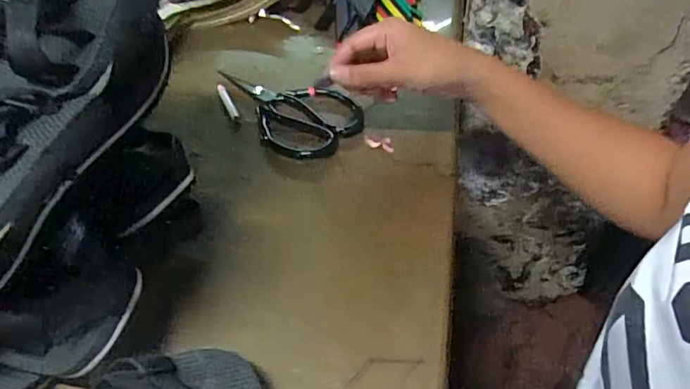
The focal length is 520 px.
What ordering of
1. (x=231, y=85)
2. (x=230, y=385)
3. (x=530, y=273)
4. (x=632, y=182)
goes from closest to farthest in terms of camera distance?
(x=230, y=385) < (x=632, y=182) < (x=231, y=85) < (x=530, y=273)

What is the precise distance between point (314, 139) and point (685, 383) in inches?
14.24

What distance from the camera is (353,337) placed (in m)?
0.374

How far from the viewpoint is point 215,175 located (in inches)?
19.29

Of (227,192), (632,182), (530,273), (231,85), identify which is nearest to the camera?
(632,182)

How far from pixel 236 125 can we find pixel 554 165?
0.311 meters

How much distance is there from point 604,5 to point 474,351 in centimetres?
32.6

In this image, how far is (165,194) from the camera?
1.217 feet

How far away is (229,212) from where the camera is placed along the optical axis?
452 mm

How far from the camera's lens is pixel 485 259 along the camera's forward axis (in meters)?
0.745

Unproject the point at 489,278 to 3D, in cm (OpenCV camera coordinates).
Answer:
(21.6, 12.4, 76.9)

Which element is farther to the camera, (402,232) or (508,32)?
(508,32)

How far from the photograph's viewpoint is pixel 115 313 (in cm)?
32.8

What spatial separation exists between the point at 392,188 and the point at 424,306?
123 millimetres

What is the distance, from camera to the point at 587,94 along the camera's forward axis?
50.7 cm

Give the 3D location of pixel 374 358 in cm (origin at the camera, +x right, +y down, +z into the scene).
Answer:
(2.0, 11.4, 36.0)

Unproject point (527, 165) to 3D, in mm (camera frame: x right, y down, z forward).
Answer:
(212, -33, 600)

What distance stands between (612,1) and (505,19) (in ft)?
0.302

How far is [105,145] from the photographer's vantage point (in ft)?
1.105

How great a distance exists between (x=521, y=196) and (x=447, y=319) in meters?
0.309

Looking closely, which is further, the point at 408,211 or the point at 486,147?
the point at 486,147

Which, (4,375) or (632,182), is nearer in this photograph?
(4,375)

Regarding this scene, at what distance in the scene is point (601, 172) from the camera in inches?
16.78
